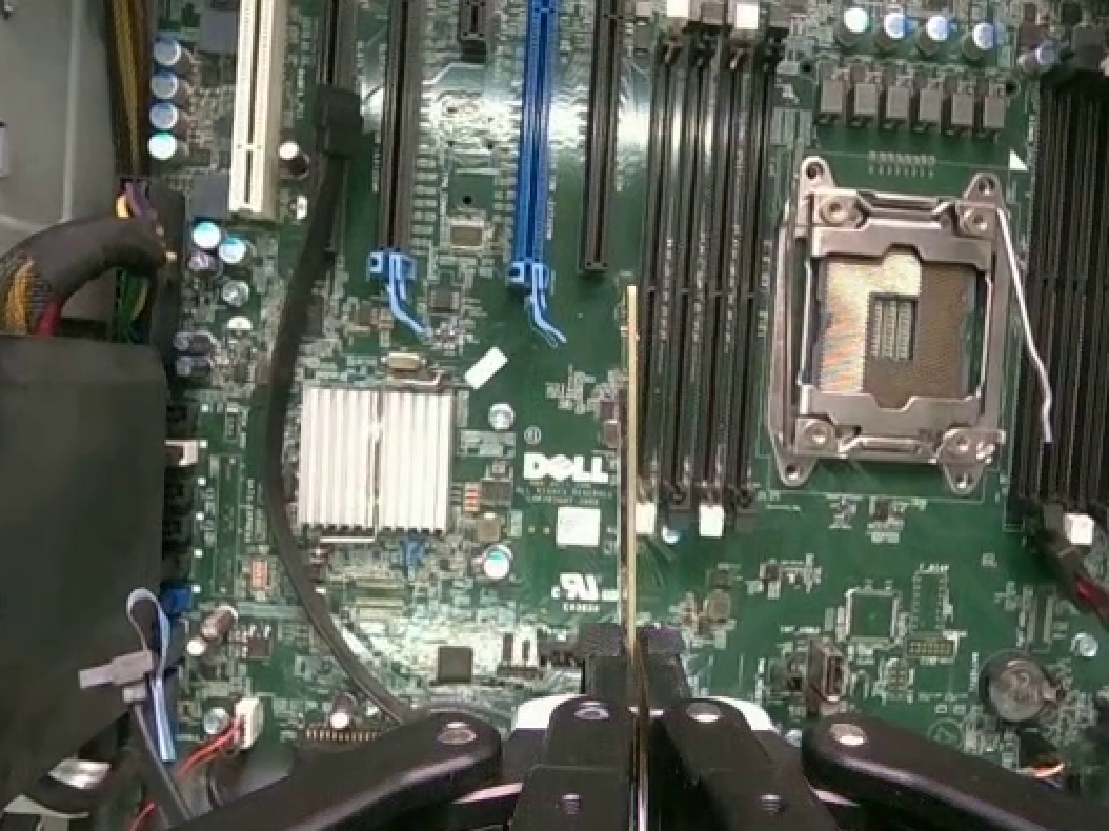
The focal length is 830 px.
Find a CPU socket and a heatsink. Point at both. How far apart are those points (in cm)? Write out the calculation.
CPU socket: pixel (889, 314), depth ≈ 26.1 cm
Heatsink: pixel (375, 449), depth ≈ 24.9 cm
Difference across the image ≈ 16.4 cm
Depth difference = 26.1 − 24.9 = 1.2 cm
Total distance = √(difference across the image² + depth difference²) = √(16.4² + 1.2²) = 16.4 cm
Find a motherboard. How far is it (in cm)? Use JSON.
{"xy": [731, 207], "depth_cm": 25.6}
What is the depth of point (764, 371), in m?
0.261
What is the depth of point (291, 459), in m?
0.252
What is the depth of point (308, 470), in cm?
24.7
